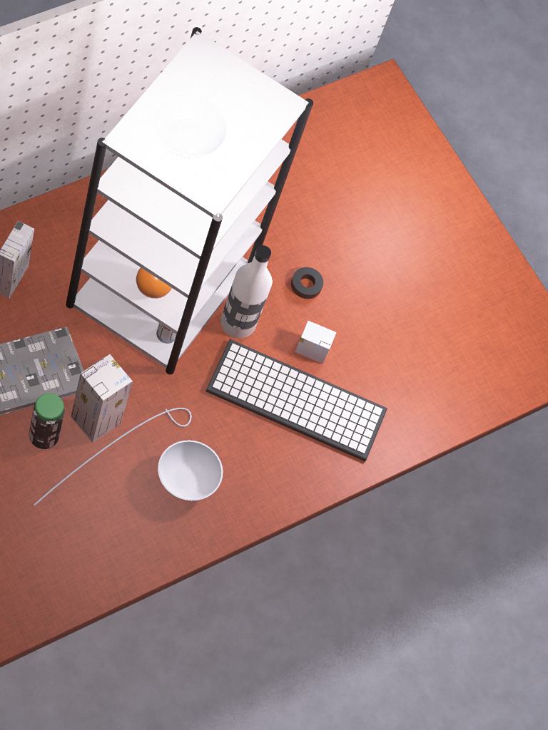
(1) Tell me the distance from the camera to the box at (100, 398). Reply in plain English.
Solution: The camera is separated from the box at (100, 398) by 3.86m.
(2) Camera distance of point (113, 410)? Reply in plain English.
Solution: From where the picture was taken, point (113, 410) is about 3.96m away.
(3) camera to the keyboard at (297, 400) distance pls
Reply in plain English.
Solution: The estimated depth of the keyboard at (297, 400) from the camera is 4.15m.
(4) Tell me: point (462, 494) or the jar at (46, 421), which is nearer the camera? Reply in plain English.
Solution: Between point (462, 494) and the jar at (46, 421), the one that comes first in depth is the jar at (46, 421).
